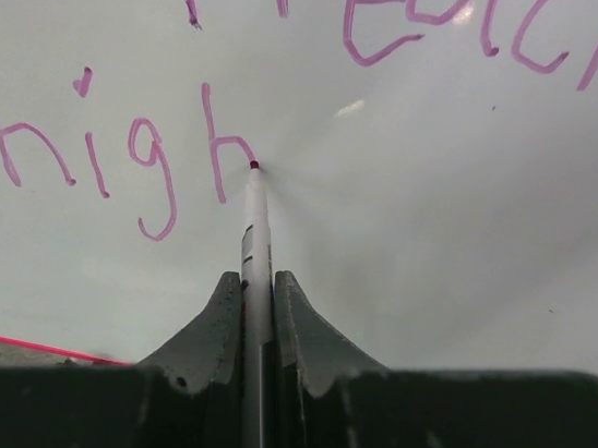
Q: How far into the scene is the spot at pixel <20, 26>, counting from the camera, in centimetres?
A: Roughly 15.8 centimetres.
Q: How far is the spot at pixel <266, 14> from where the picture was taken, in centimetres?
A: 14.9 centimetres.
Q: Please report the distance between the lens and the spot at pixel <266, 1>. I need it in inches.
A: The depth is 5.8 inches.
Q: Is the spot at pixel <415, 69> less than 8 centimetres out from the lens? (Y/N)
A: N
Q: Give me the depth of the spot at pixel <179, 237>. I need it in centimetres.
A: That's 21.6 centimetres.
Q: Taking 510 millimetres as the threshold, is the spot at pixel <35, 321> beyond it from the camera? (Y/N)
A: N
